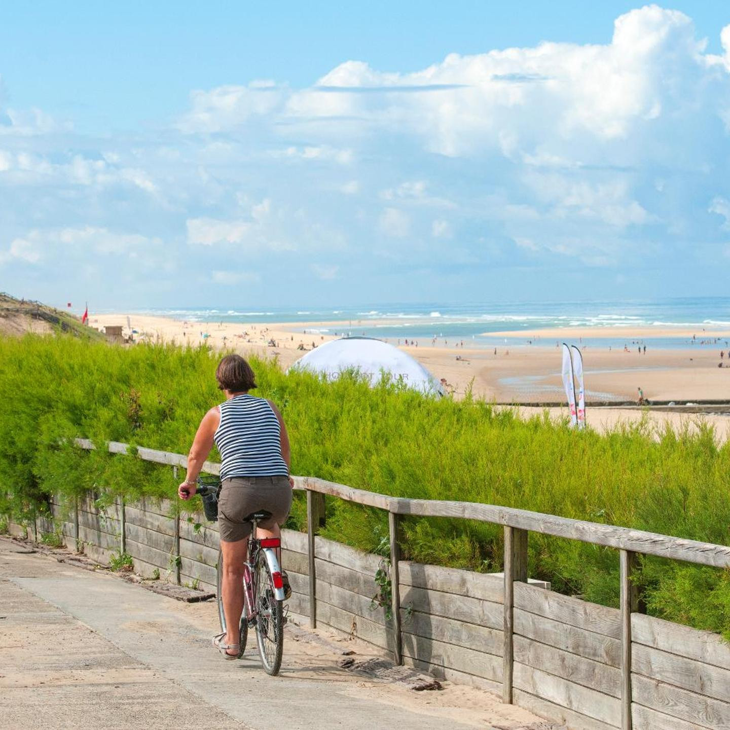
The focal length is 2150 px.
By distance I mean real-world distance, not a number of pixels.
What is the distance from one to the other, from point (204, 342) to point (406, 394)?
5.47 m

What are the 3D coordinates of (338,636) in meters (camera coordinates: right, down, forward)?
(-0.19, 1.93, 15.26)

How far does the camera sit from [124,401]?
2253 cm

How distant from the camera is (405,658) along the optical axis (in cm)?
1392

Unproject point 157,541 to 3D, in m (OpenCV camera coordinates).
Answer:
(-1.97, 1.67, 20.37)

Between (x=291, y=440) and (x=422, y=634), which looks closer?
(x=422, y=634)

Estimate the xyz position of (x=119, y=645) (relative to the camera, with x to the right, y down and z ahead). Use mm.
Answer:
(-1582, 1811, 13875)

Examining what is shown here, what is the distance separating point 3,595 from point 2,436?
802 centimetres

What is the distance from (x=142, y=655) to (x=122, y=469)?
24.8 feet

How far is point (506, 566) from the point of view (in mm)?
12281

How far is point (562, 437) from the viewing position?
16547mm

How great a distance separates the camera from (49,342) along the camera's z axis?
94.0 ft

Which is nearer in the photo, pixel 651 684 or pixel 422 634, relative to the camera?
pixel 651 684

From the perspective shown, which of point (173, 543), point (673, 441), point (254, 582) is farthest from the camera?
point (173, 543)

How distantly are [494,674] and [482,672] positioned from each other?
0.18 m

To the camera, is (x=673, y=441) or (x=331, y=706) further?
(x=673, y=441)

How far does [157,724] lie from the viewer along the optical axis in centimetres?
1036

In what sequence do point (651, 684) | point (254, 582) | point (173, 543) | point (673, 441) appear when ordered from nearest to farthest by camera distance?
point (651, 684), point (254, 582), point (673, 441), point (173, 543)

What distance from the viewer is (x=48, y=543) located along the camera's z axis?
82.1ft

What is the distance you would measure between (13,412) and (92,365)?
1147mm

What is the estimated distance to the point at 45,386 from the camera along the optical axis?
24.5m

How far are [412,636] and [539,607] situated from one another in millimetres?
2071

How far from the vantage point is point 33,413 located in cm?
2425
